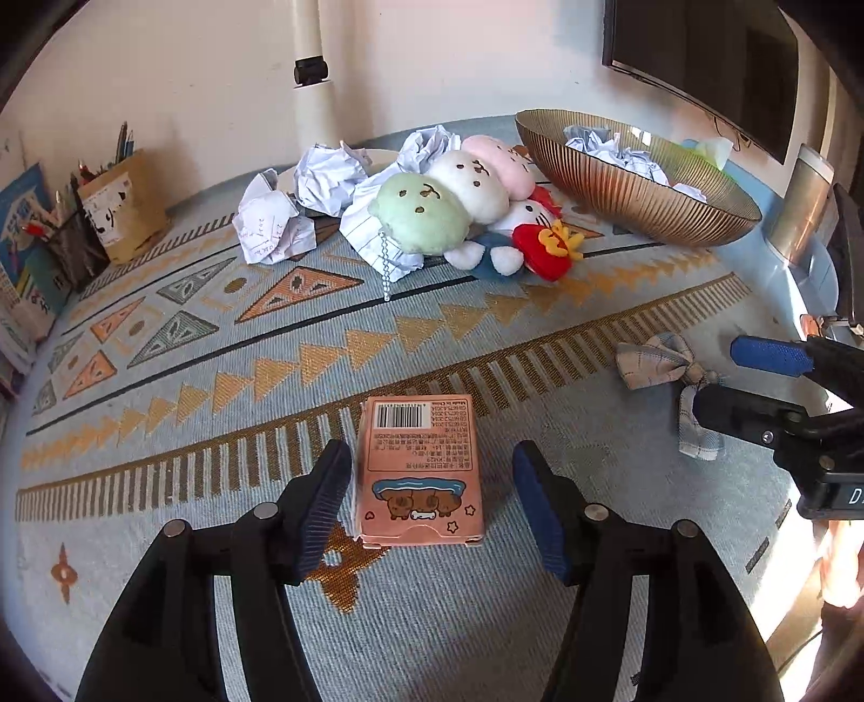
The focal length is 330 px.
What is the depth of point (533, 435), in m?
0.137
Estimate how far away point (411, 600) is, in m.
0.097
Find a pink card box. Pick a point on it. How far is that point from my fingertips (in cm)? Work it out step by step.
Where the fingertips would meet: pixel (427, 446), depth ≈ 13.1 cm
Pink card box: pixel (420, 468), depth ≈ 10.9 cm
Forward = object depth - fingertip depth = 10.9 - 13.1 = -2.2 cm
Right of the fingertips ≈ -0.2 cm
Down from the fingertips ≈ 0.2 cm
Straight-line distance = √(forward² + right² + down²) = √((-2.2)² + (-0.2)² + 0.2²) = 2.2 cm
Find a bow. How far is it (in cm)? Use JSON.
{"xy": [667, 373], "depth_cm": 13.7}
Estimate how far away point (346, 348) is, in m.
0.170
